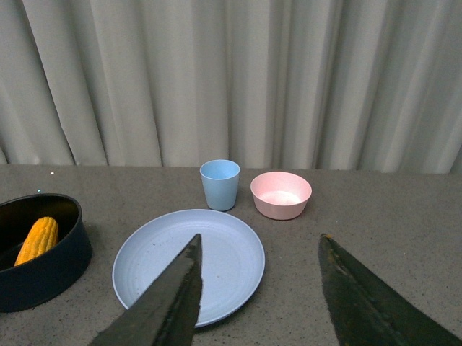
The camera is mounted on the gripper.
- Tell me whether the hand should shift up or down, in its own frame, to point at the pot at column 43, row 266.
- down
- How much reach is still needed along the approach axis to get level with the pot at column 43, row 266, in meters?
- 0.186 m
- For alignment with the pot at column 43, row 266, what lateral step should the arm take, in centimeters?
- left: 25.4 cm
